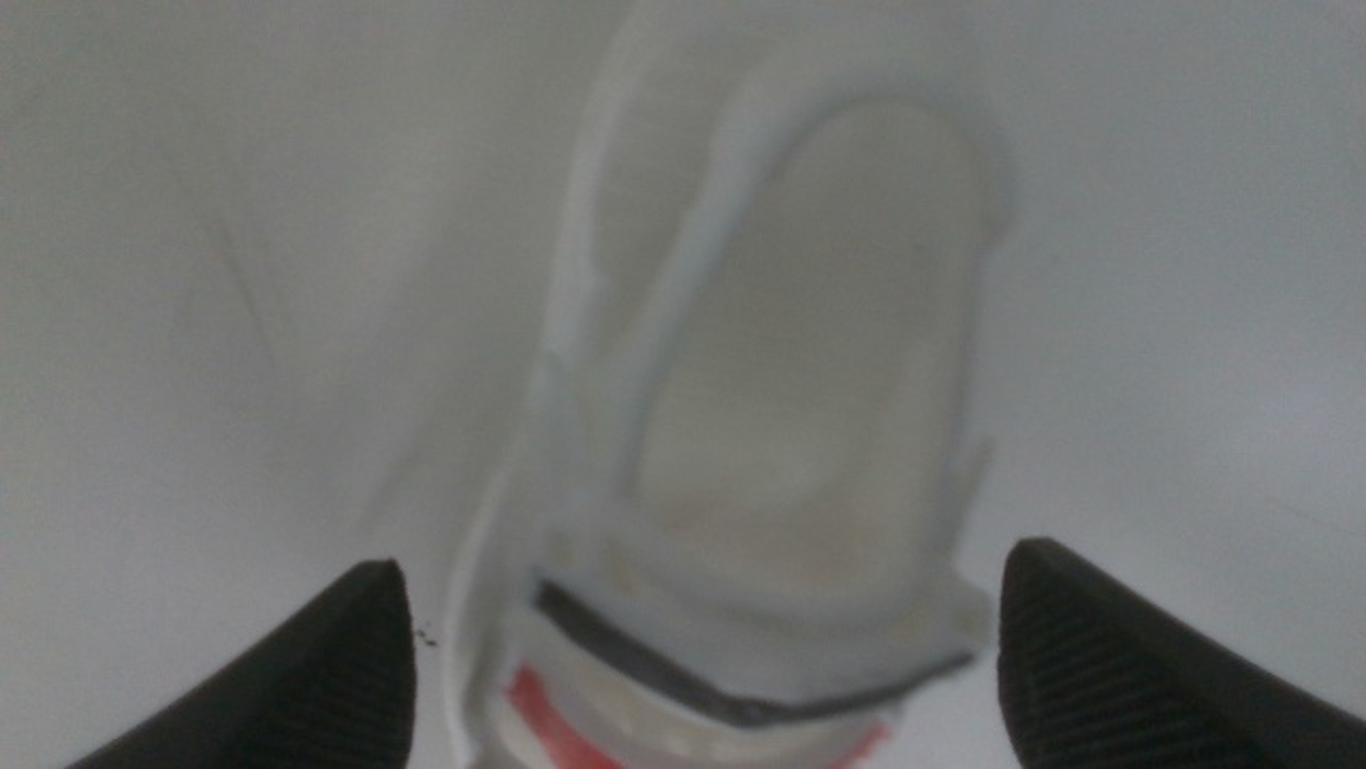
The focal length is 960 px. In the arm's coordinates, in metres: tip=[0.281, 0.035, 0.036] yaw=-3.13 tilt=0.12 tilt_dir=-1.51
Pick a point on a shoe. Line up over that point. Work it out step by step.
Shoe: at (780, 406)
Where the gripper would land: (717, 532)
Error right in the image ≈ 0.010 m
Error up in the image ≈ 0.019 m
Image right, in the arm's axes = (cos(yaw), sin(yaw)) = (cos(-3.13), sin(-3.13)) = (-1.000, -0.012)
Image up, in the arm's axes = (-sin(yaw), cos(yaw)) = (0.012, -1.000)
Move = error right × image right + error up × image up = 0.010 × (-1.000, -0.012) + 0.019 × (0.012, -1.000) = (-0.010, -0.019) m
Goal = tip + move = (0.281, 0.035) + (-0.010, -0.019) = (0.271, 0.016) m
Length of the move = √((-0.010)² + (-0.019)²) = 0.021 m
Already lined up (within 0.02 m)? 0.021 ≥ 0.02, so no
